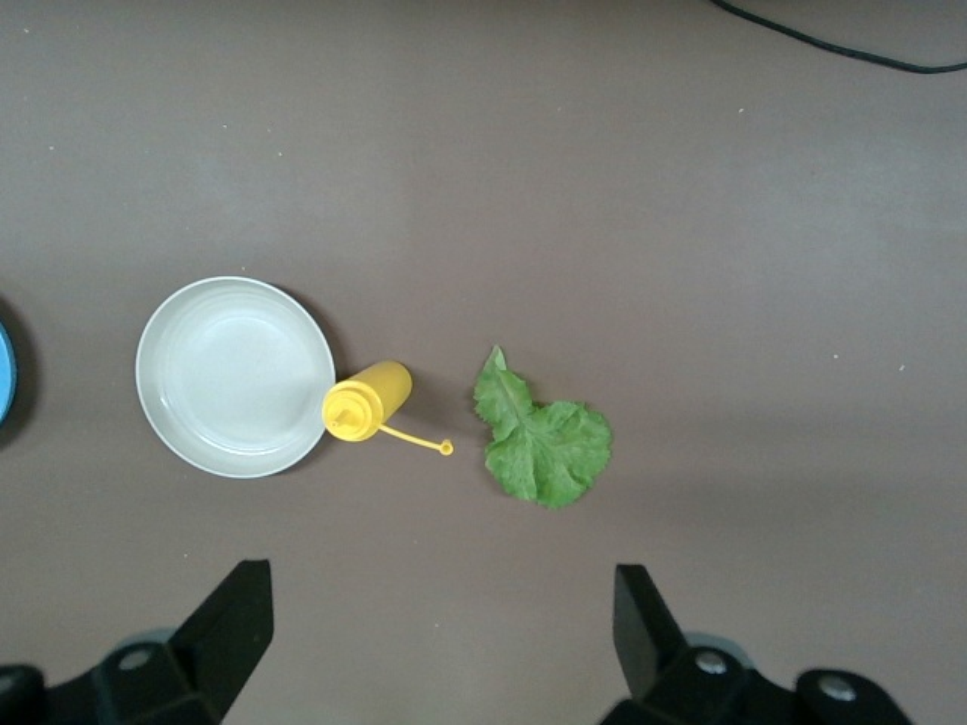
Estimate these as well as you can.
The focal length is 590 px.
**If this shot were displayed mirrored, like a selfie preview, is the yellow squeeze bottle seen at column 360, row 404 on the left or right of the lettuce leaf?**
right

**With zero at the image's left edge, would a horizontal ruler reading at the lettuce leaf exceed one at the yellow squeeze bottle seen at column 360, row 404?**
yes

